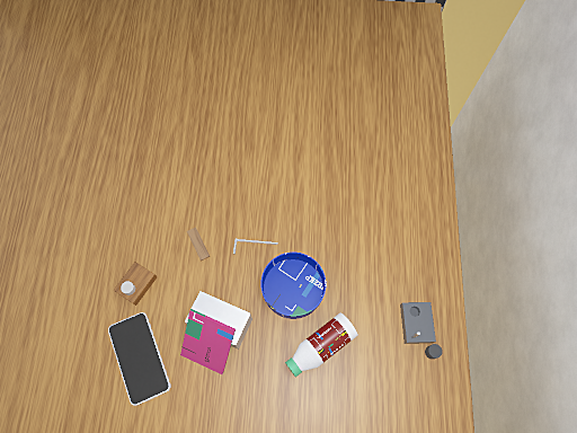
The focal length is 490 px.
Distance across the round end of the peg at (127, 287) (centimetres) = 2.2
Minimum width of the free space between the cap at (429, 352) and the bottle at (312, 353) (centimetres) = 12.2
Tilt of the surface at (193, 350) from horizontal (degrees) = 52
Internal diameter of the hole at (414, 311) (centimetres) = 1.8
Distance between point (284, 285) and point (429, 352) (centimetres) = 27.6
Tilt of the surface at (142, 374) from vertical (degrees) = 90
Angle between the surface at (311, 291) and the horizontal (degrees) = 0
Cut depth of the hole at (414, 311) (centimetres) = 1.1
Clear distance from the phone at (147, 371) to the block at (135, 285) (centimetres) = 1.6
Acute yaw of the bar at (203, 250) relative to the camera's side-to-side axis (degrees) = 62
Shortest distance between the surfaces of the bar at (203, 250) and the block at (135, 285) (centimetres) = 8.3
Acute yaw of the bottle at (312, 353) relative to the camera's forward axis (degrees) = 52
